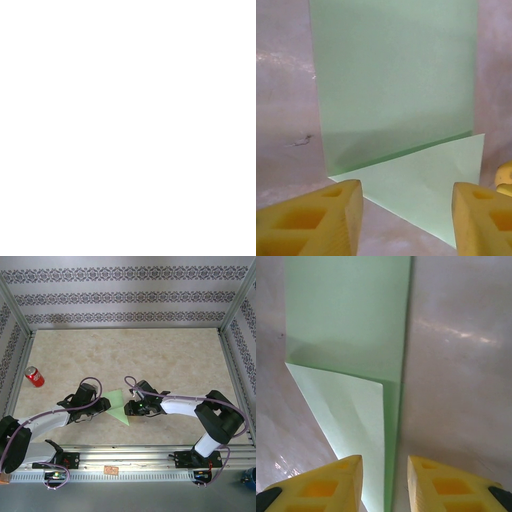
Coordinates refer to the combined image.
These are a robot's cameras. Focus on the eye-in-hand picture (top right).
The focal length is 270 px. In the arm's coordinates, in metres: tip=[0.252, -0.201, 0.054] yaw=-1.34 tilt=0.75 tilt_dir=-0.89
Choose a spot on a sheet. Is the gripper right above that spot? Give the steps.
Sheet: at (396, 54)
Going straight down, the gripper lands at: (351, 159)
Error right in the picture ≈ 0.027 m
Error up in the picture ≈ 0.049 m
Picture right, in the arm's axes = (cos(yaw), sin(yaw)) = (cos(-1.34), sin(-1.34)) = (0.229, -0.973)
Picture up, in the arm's axes = (-sin(yaw), cos(yaw)) = (0.973, 0.229)
Move = error right × picture right + error up × picture up = 0.027 × (0.229, -0.973) + 0.049 × (0.973, 0.229) = (0.054, -0.015) m
Goal = tip + move = (0.252, -0.201) + (0.054, -0.015) = (0.306, -0.216) m
Distance to move = √(0.054² + (-0.015)²) = 0.056 m
Lined up (within 0.02 m)? 0.056 ≥ 0.02, so no
